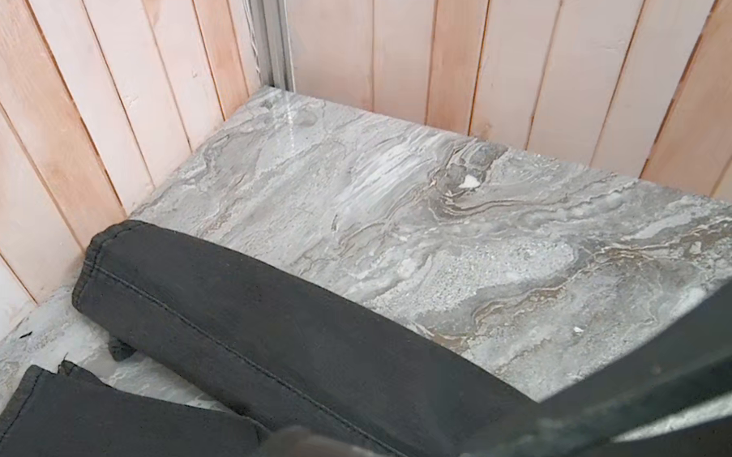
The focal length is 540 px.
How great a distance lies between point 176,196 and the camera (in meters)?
0.60

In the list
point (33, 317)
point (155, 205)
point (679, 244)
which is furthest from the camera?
point (155, 205)

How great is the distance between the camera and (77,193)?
1.681 ft

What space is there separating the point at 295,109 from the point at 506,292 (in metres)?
0.35

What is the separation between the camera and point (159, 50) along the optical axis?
575 mm

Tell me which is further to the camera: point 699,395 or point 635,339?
point 635,339

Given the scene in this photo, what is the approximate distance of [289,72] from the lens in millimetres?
748

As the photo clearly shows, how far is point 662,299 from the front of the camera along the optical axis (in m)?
0.49

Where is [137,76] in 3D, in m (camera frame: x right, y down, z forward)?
(-0.233, -0.141, 0.556)

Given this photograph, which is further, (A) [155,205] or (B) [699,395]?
(A) [155,205]

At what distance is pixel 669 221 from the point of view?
1.817ft

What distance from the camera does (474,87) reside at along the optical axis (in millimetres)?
662

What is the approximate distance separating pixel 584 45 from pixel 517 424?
572 millimetres

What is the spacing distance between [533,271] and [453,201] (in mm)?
109

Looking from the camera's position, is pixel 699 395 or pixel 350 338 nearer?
pixel 699 395

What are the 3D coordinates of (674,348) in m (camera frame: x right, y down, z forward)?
(0.035, 0.013, 0.067)

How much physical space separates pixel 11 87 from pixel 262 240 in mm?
247

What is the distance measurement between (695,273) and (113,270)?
50.2cm

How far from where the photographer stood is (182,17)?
0.60 metres

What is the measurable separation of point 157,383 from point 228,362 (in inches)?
2.65

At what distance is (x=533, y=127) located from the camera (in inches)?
25.81

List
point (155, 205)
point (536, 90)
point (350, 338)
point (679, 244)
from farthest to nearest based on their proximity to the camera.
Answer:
point (536, 90) → point (155, 205) → point (679, 244) → point (350, 338)

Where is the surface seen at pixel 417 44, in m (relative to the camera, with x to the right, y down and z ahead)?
(0.050, -0.182, 0.662)
